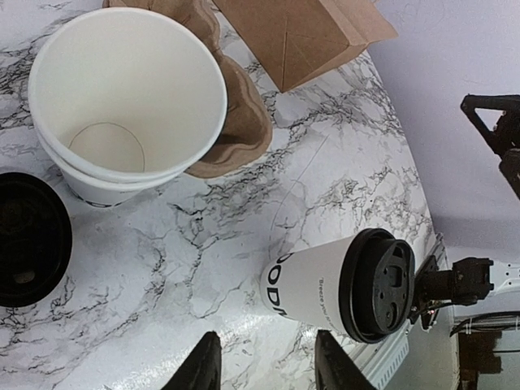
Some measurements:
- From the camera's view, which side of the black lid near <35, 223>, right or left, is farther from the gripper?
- Left.
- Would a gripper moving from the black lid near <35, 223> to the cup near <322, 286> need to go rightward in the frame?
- Yes.
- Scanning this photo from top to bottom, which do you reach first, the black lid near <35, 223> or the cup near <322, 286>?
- The black lid.
